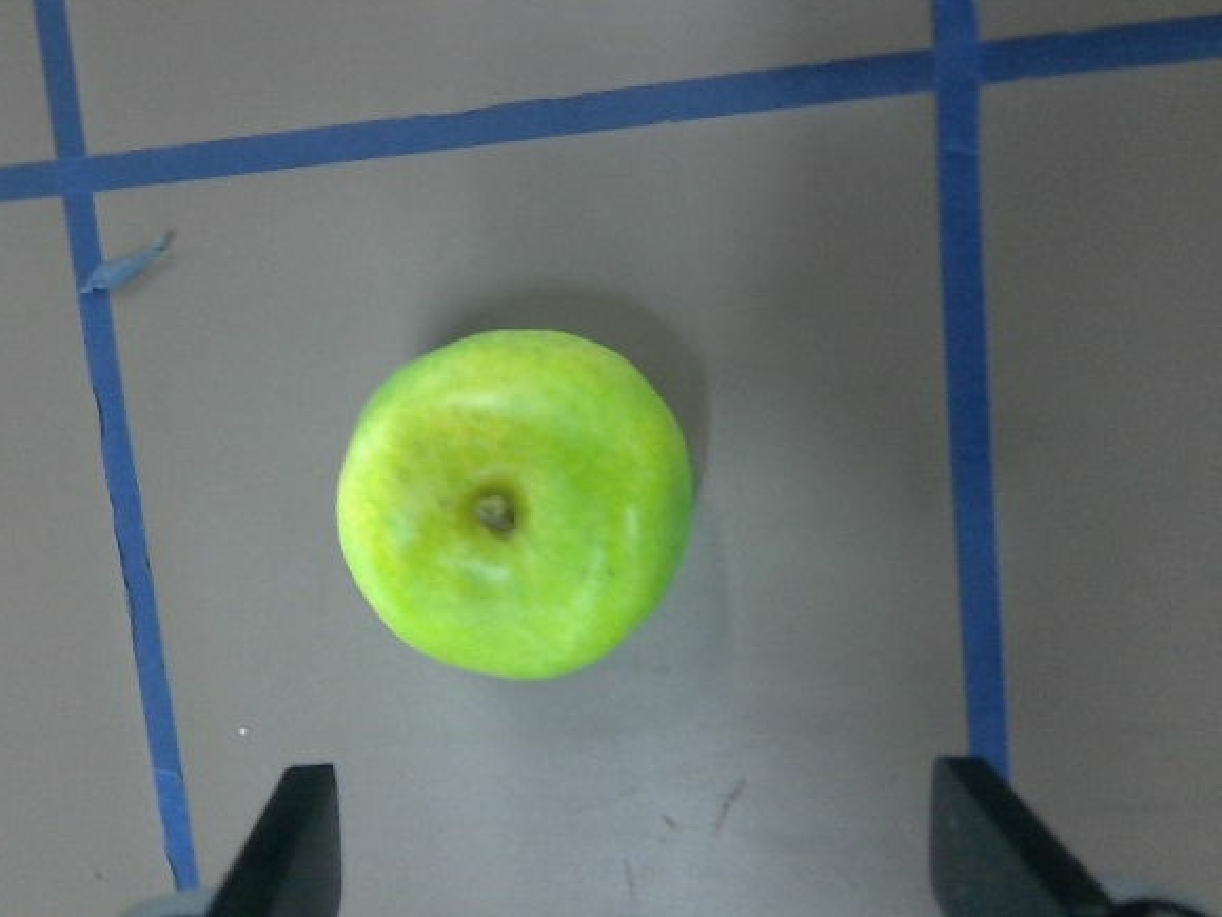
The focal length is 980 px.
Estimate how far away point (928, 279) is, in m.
0.245
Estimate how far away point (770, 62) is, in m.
0.243
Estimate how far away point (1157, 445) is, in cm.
24.2
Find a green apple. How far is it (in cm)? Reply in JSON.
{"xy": [517, 481], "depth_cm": 20.4}
